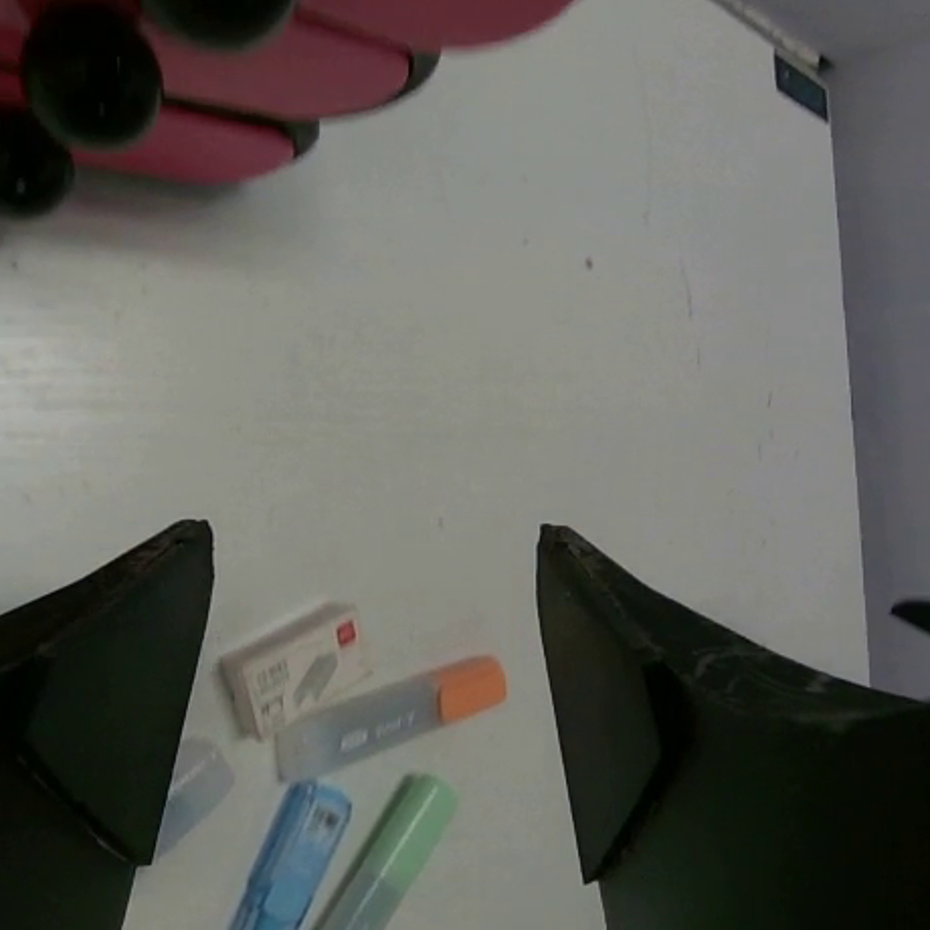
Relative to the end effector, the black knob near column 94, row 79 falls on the left.
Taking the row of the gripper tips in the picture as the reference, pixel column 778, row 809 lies below it.
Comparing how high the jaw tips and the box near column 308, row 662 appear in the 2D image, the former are higher.
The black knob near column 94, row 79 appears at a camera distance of 17.0 cm.
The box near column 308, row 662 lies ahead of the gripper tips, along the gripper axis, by 4.6 cm.
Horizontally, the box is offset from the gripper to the left.
